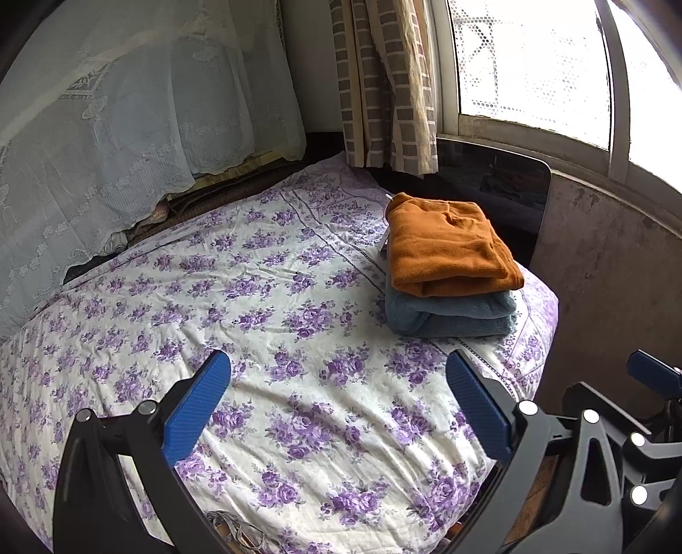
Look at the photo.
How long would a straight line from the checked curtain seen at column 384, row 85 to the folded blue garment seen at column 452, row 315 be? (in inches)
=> roughly 21.9 in
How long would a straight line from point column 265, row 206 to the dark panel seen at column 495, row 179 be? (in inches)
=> roughly 22.9 in
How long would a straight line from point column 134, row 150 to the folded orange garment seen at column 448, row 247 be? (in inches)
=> roughly 32.6 in
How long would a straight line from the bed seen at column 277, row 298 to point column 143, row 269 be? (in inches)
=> roughly 15.0 in
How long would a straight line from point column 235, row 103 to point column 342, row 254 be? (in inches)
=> roughly 25.1 in
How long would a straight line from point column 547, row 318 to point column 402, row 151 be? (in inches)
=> roughly 18.5 in
